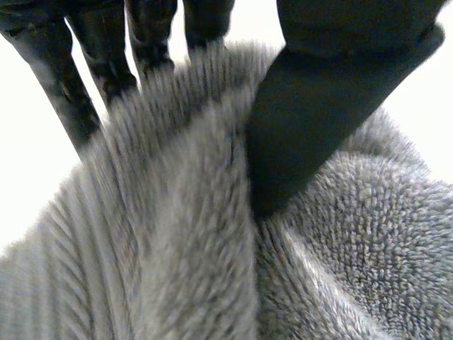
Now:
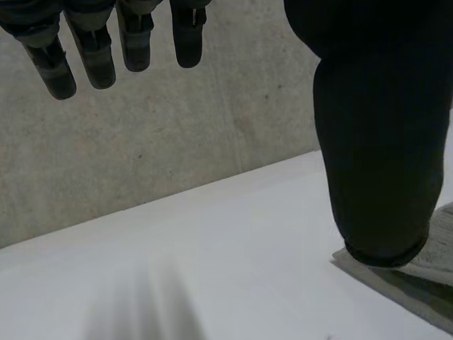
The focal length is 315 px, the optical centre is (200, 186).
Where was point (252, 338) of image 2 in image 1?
out of view
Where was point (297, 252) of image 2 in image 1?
out of view
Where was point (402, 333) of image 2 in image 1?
out of view
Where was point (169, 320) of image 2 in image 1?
out of view
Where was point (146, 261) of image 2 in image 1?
out of view
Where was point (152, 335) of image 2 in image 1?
out of view
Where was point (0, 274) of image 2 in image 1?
out of view
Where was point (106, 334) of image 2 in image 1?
out of view
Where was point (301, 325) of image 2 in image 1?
out of view
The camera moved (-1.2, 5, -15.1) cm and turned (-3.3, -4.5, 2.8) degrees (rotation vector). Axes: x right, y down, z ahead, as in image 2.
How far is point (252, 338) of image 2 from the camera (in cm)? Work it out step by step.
In image 1: out of view, so can't triangulate
Depth by eye ~ 22.3 cm
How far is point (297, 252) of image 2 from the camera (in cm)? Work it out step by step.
In image 1: out of view, so can't triangulate
Depth by eye ~ 31.9 cm
